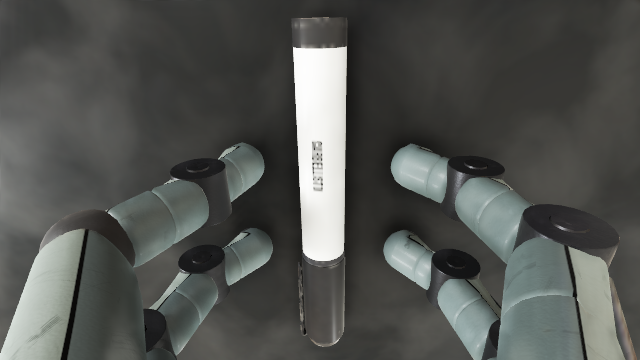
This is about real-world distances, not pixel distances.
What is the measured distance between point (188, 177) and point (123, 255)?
3.2cm

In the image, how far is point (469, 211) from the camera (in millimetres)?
95

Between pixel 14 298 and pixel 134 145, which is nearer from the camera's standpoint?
pixel 134 145

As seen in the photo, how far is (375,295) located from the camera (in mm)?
165

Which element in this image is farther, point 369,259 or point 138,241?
point 369,259

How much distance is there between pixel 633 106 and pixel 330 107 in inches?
4.25

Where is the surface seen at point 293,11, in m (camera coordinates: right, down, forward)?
(-0.009, -0.055, 0.113)

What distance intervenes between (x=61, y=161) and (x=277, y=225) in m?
0.09

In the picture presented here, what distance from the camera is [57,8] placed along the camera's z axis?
116 millimetres

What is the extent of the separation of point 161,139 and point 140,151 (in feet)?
0.04

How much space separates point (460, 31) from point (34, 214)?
7.32 inches

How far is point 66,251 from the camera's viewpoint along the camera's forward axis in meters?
0.07

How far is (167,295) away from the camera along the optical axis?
0.11 metres

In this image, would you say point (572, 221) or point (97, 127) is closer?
point (572, 221)

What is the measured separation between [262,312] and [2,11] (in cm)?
15.5

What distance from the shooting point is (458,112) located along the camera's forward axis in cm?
12.6

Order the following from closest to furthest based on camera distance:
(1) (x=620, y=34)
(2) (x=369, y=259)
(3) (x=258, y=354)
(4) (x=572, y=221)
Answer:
(4) (x=572, y=221) < (1) (x=620, y=34) < (2) (x=369, y=259) < (3) (x=258, y=354)

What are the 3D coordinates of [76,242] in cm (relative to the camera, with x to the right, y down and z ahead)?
(-4.8, 1.2, 6.8)

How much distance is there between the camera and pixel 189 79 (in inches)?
4.89

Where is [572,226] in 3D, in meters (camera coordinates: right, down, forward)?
(0.053, 0.010, 0.073)

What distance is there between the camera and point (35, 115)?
0.433 feet

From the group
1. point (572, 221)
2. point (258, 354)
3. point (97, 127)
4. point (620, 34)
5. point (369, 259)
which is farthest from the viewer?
point (258, 354)

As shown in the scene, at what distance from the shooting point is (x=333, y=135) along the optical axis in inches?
4.52
